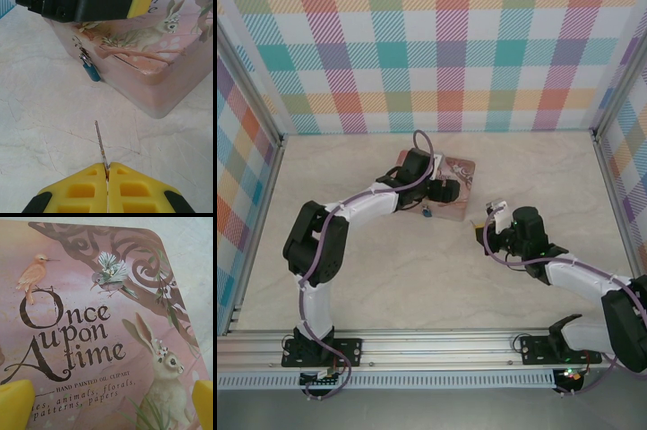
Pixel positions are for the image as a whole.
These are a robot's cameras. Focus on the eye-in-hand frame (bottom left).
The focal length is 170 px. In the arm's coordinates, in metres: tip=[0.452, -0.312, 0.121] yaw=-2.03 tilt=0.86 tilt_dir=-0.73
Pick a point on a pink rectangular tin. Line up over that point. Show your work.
Pink rectangular tin: at (83, 283)
Where the gripper would land: (106, 390)
Error right in the image ~ -0.018 m
Error up in the image ~ 0.069 m
Image right, in the arm's axes = (cos(yaw), sin(yaw)) = (cos(-2.03), sin(-2.03)) = (-0.443, -0.896)
Image up, in the arm's axes = (-sin(yaw), cos(yaw)) = (0.896, -0.443)
Move = error right * image right + error up * image up = -0.018 * (-0.443, -0.896) + 0.069 * (0.896, -0.443) = (0.070, -0.014) m
Target = tip + move = (0.452, -0.312) + (0.070, -0.014) = (0.522, -0.326) m
Distance to move = sqrt(0.070**2 + (-0.014)**2) = 0.071 m
Already lined up (within 0.02 m)? 0.071 >= 0.02, so no
